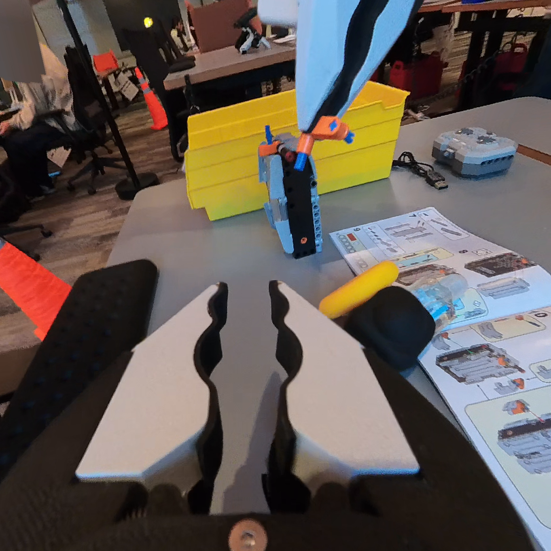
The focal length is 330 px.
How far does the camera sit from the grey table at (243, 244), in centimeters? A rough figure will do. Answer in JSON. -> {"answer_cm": 41}
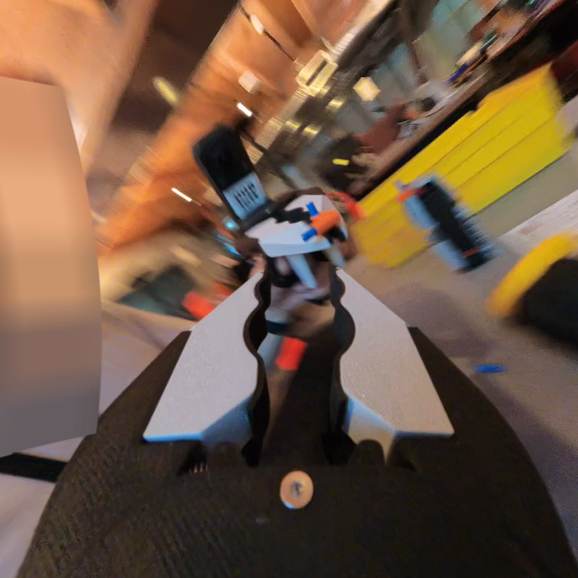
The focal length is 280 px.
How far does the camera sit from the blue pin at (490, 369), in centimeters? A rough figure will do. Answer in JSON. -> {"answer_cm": 19}
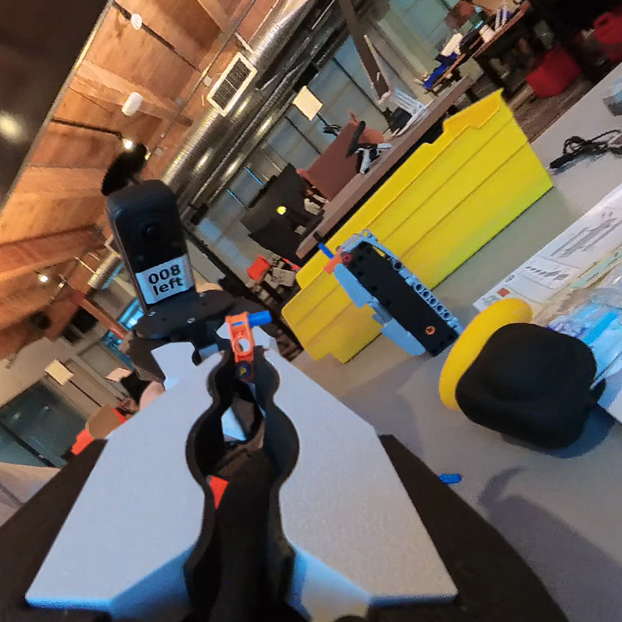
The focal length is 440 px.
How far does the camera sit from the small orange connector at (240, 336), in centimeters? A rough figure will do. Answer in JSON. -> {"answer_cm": 15}
